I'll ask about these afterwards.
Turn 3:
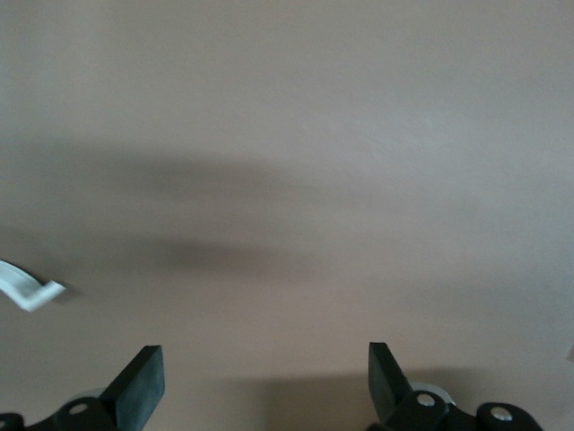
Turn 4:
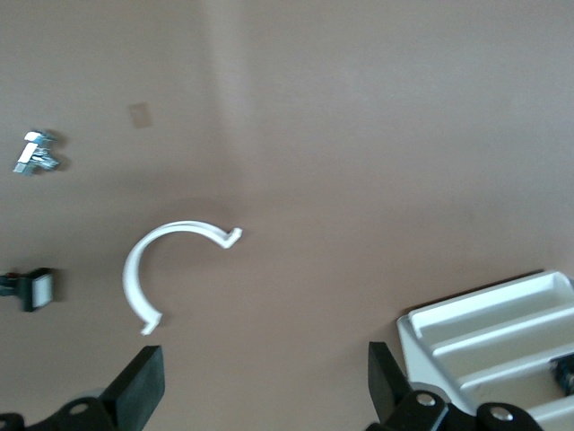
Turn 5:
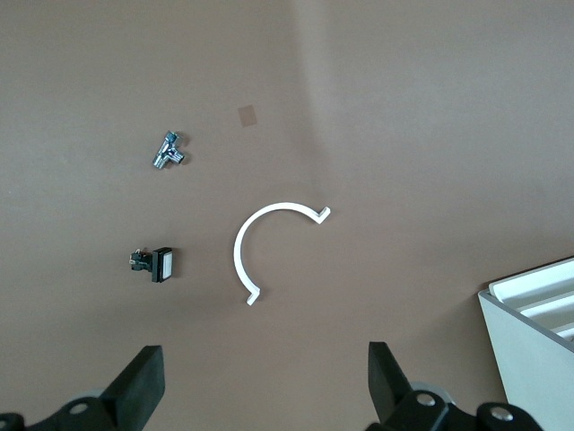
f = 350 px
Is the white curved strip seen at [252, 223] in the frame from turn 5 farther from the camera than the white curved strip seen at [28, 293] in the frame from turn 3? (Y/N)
Y

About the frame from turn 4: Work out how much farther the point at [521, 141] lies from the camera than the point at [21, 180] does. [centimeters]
6.8 centimetres

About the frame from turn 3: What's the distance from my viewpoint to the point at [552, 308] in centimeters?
37.7 centimetres

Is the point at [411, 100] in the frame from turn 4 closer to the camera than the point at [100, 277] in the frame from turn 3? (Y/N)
N

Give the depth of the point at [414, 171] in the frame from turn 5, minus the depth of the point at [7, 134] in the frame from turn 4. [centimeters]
13.1 centimetres

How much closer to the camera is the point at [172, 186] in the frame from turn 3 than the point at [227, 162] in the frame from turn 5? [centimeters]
21.6 centimetres

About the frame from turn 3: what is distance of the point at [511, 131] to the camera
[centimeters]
33.6 centimetres

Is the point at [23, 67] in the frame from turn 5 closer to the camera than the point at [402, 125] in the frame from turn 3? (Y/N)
N

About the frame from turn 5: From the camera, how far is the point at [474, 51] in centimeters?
52.7 centimetres

